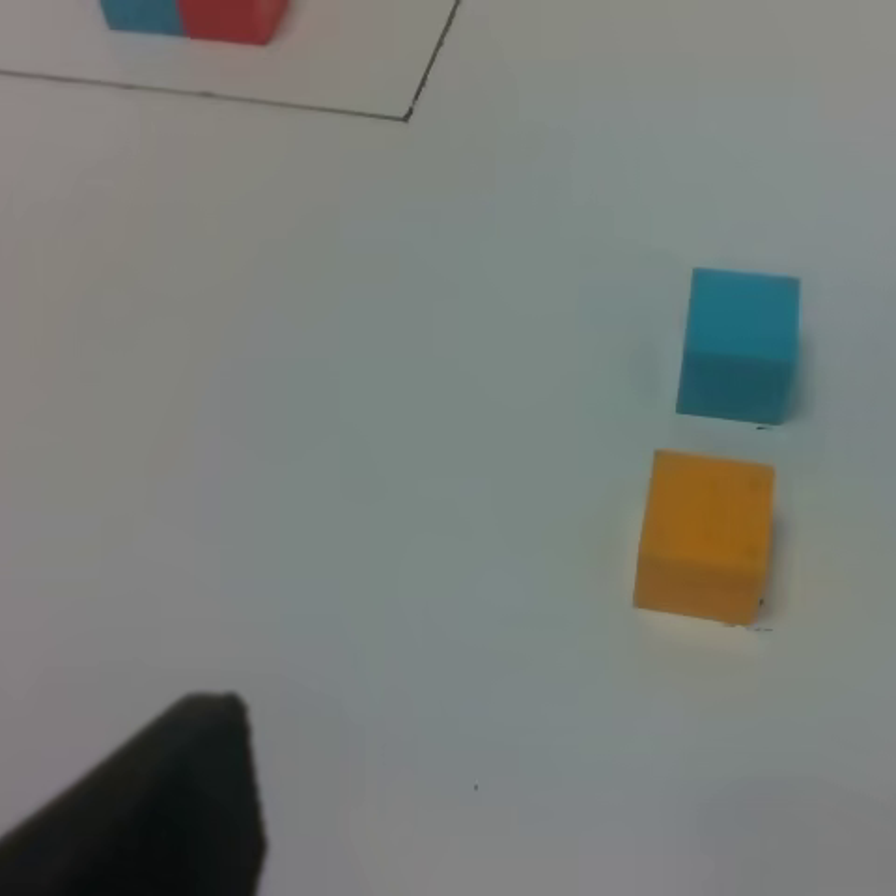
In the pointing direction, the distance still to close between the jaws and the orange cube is 21.8 centimetres.
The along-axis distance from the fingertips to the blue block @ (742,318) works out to 28.5 centimetres.
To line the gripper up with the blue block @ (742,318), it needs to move 6.2 centimetres right.
